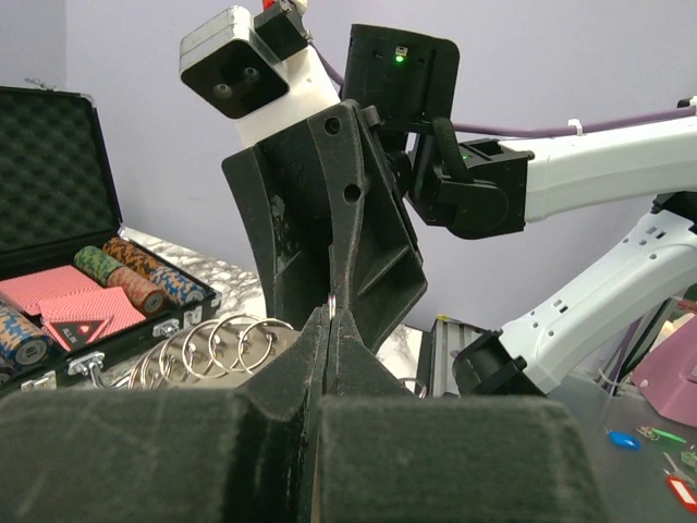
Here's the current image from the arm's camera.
Input: Depth check: is the surface at 95,144 in front of the surface at 590,196 from the camera's point of view?
Output: no
Input: Is the surface at 634,82 at a shallower depth than the surface at 17,344?
Output: no
Input: Calculate the distance from the surface at 95,144 to the surface at 559,313. Give it in inches. No need to be exact. Spell it out.
Output: twenty-six inches
Input: Does the surface at 599,141 lie farther from the camera than the surface at 394,92?
Output: yes
Input: Camera-to-surface at 559,313 range? Give it in inches. No need to be exact. Spell it out.
Output: sixteen inches
Input: Measure how far the surface at 634,82 and the surface at 590,196 are from each other. Give it in inches. No need to be exact. Spell it out.
Output: fourteen inches
